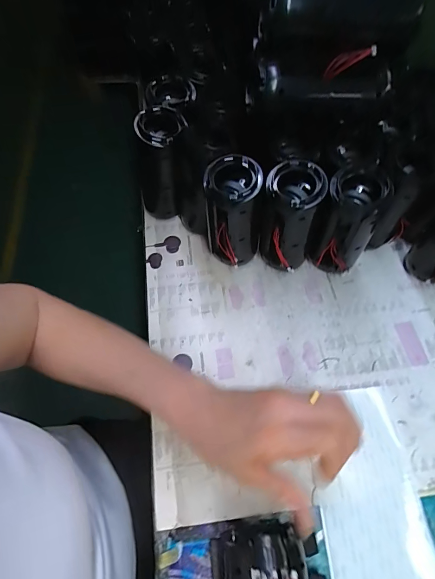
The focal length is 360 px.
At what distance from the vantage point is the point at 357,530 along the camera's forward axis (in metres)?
0.331

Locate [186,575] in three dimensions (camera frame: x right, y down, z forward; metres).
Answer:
(-0.027, 0.255, 0.316)

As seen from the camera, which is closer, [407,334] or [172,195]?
[407,334]

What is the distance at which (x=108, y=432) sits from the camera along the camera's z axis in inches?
22.44

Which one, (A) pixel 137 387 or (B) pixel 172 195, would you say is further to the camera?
(B) pixel 172 195

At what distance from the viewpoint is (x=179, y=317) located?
44.6 cm

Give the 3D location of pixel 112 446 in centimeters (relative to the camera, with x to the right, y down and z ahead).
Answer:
(-16.8, 25.2, 57.0)

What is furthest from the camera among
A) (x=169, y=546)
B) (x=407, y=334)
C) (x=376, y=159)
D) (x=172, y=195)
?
(x=172, y=195)

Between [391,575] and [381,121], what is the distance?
477mm

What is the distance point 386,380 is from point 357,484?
118mm

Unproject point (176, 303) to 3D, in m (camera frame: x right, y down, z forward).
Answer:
(-0.053, 0.018, 0.456)

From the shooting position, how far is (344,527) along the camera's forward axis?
0.333 m

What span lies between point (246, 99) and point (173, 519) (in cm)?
43.8

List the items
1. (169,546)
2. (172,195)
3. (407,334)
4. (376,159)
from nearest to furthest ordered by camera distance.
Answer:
(169,546) → (376,159) → (407,334) → (172,195)

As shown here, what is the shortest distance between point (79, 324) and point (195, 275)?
16.6 cm

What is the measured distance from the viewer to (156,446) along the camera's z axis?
0.372 m

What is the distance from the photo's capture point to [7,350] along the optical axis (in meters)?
0.352

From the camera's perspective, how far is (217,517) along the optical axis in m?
0.334

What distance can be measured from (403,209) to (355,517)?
326 mm

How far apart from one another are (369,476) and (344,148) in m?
0.353

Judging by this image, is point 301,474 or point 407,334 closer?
point 301,474

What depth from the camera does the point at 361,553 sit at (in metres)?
0.322

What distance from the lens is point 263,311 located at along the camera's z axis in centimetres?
44.9
